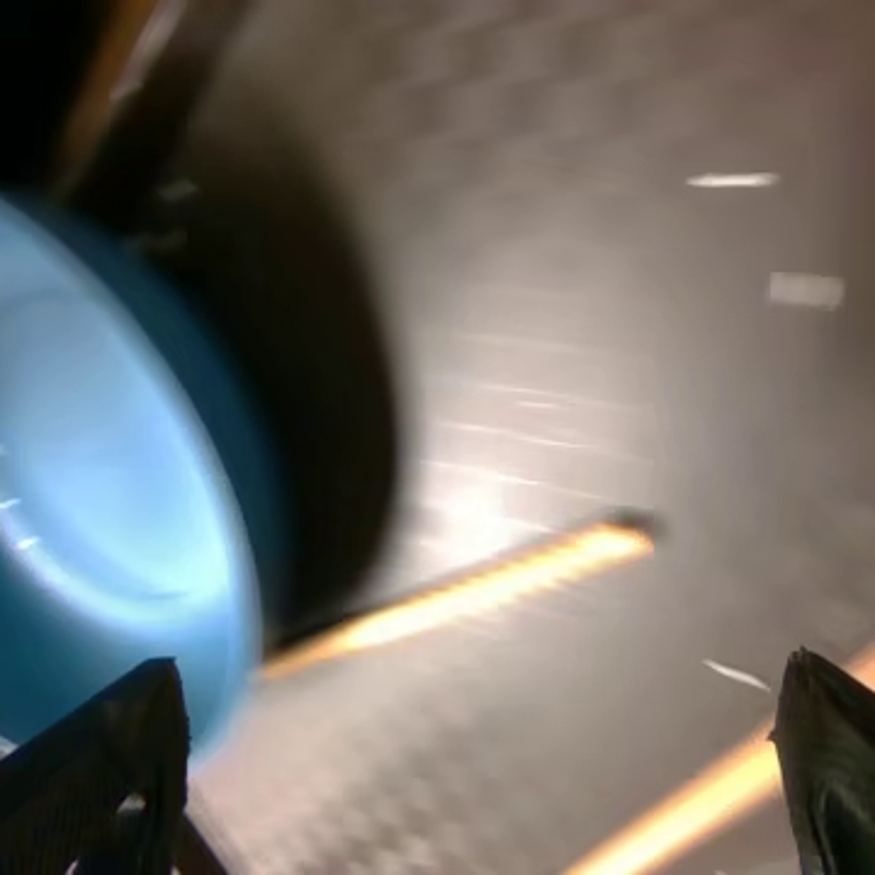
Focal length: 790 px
What forward distance along the gripper's pointing direction separates the fingertips from the light-blue bowl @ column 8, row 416 in centimetres? Leave out the unit.
Answer:
19.5
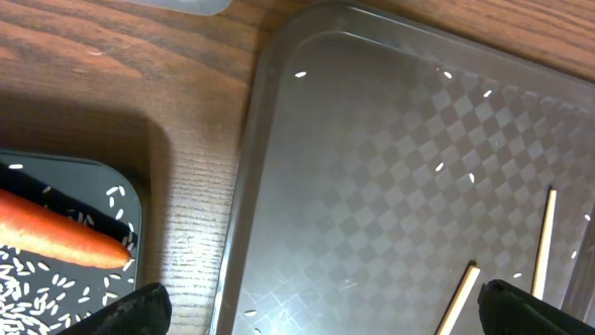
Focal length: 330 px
What forward distance along the gripper's pointing direction separates the fingertips from the brown tray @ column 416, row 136 in centimetres? Leave out the unit.
Answer:
14.4
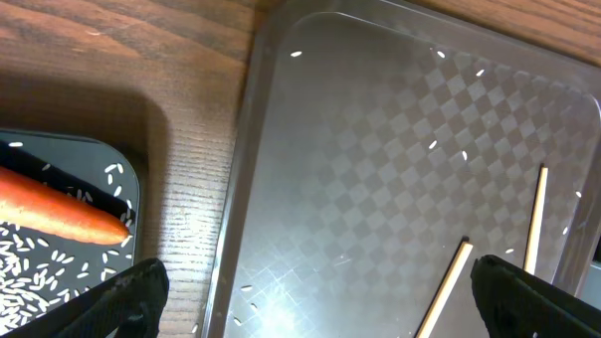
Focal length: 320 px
What forward distance along the gripper's pointing direction separates the fingertips from the brown tray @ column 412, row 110 in centimetres? Leave out the unit.
Answer:
14.5
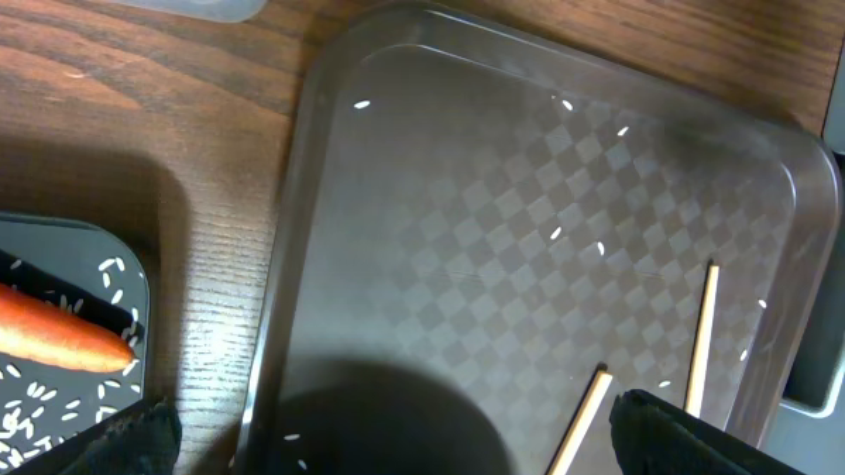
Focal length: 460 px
What forward distance along the gripper's pointing direction separates the fingertips from the brown tray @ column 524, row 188 in centimetres? Leave out the unit.
Answer:
14.7
